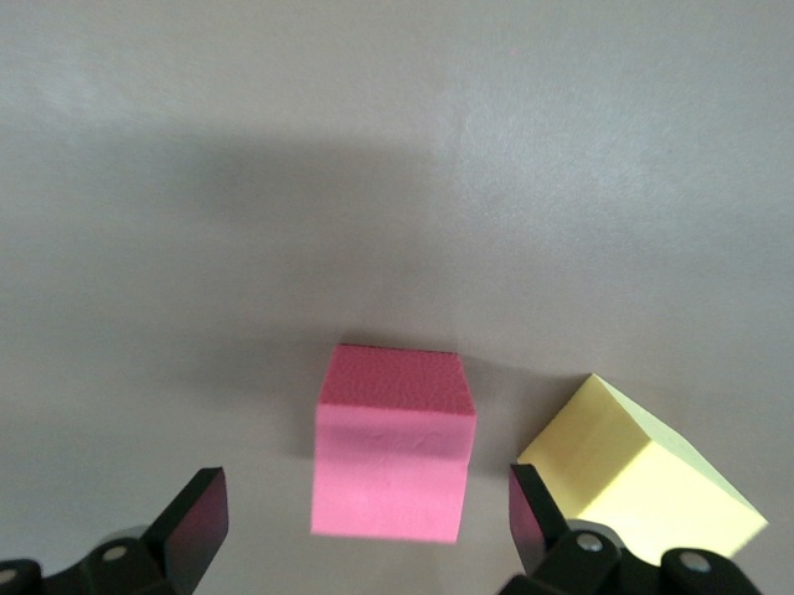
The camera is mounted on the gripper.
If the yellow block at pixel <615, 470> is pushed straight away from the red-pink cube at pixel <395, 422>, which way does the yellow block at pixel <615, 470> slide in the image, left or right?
right
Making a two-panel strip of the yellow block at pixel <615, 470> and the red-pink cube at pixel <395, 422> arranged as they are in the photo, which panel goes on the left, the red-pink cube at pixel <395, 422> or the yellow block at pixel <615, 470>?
the red-pink cube
